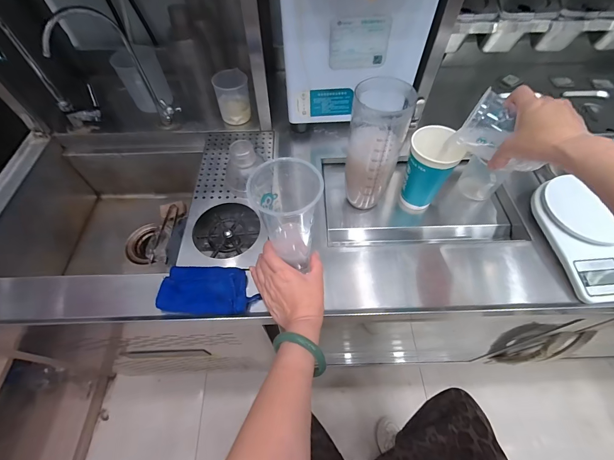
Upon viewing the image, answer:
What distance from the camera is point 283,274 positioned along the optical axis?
1.308 ft

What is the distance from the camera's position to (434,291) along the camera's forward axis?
68.5cm

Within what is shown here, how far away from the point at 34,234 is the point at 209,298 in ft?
1.559

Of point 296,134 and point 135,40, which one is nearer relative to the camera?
point 296,134

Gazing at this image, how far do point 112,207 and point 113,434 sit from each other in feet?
2.502

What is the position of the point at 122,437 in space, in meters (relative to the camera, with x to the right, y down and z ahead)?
(-0.601, 0.676, 0.957)

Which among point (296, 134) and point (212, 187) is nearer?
point (212, 187)

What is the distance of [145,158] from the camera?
27.60 inches

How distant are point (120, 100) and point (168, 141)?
0.298 meters

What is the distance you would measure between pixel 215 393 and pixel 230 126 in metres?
0.926

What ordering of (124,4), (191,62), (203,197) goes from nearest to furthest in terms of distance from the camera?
(203,197) < (191,62) < (124,4)

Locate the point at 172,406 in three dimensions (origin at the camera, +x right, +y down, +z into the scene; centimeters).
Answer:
(-45.9, 60.2, 100.3)

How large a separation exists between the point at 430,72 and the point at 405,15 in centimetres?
12.6

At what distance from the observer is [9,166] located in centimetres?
57.5

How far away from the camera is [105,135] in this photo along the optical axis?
629 mm

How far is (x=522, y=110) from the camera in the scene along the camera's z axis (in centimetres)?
35.4

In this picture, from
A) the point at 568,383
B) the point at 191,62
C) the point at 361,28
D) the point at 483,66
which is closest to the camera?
the point at 361,28

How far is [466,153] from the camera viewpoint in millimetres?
443

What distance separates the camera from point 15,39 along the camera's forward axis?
0.511m

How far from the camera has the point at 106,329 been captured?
98.2 cm

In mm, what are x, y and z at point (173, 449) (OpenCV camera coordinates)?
(-430, 707, 945)

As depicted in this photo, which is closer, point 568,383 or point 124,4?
point 124,4

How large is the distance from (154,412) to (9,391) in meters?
0.398
